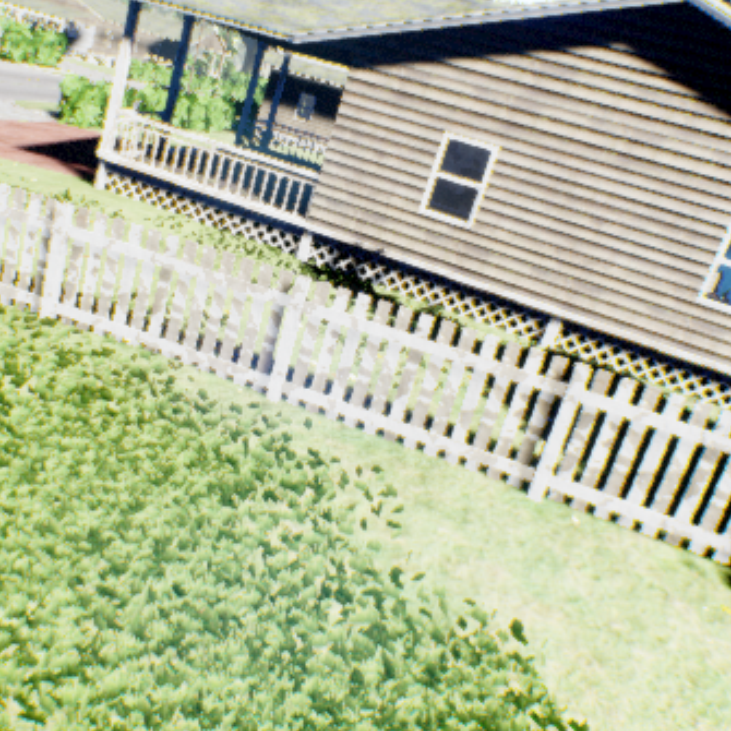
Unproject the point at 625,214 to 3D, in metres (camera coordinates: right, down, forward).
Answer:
(4.51, -2.73, 12.59)

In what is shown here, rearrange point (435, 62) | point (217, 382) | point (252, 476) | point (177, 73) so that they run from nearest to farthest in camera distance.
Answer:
point (252, 476) → point (217, 382) → point (435, 62) → point (177, 73)

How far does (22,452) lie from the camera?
14.8 ft

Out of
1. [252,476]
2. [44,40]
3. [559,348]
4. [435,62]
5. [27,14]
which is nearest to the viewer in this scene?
[252,476]

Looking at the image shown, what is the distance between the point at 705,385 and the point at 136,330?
1193cm

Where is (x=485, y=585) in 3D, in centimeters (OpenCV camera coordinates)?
(76, 141, 506)

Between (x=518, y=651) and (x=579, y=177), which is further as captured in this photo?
(x=579, y=177)

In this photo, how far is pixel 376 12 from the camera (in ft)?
46.5

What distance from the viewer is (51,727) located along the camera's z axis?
3088 millimetres

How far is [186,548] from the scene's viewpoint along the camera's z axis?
4.33 metres

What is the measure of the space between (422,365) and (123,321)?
3.63 meters

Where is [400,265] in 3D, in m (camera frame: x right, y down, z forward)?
(0.65, -2.05, 13.81)

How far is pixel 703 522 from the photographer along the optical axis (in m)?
6.31

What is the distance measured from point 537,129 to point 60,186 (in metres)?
9.67

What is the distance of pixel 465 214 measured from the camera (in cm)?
2288

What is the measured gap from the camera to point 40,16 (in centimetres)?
5767

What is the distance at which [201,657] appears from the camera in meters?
3.62

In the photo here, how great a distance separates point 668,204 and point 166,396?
9.96 meters

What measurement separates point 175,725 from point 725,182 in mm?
12138

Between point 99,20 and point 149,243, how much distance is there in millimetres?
68869

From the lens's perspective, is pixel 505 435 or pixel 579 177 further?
pixel 579 177

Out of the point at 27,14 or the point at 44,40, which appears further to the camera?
the point at 27,14

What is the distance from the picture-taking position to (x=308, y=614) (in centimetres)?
416
